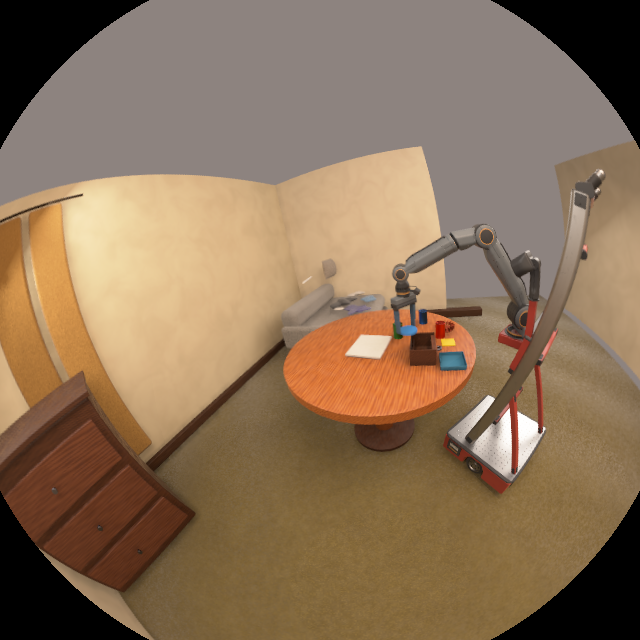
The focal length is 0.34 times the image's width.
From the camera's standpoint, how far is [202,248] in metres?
2.116

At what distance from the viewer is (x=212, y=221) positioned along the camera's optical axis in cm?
221.4

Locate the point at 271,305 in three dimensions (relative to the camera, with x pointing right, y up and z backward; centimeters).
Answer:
(-73.1, 21.9, -323.8)

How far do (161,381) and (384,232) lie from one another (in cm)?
339.2

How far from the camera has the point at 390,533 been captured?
74.3cm

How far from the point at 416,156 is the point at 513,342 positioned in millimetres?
2951

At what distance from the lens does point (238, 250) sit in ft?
8.626

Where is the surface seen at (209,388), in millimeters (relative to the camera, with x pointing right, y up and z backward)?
(-1229, -762, -2138)

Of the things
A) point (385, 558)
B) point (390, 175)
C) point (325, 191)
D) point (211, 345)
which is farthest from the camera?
point (325, 191)

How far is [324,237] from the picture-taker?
3.405m

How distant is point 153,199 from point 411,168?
3.261 meters

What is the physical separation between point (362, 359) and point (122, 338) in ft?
6.248

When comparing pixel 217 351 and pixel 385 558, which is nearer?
pixel 385 558

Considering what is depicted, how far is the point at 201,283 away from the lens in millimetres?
2123

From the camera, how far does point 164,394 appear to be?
5.355 feet

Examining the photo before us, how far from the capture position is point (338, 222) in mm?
3211

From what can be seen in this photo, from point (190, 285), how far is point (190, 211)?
0.847 metres

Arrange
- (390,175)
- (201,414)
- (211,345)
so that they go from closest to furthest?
(201,414)
(211,345)
(390,175)

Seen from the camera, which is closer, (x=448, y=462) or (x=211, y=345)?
(x=448, y=462)

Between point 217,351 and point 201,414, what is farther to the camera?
point 217,351

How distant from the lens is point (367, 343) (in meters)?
1.263

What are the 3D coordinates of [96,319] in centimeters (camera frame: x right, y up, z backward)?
(-178.5, 0.4, -109.1)

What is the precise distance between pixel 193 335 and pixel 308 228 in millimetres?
2486
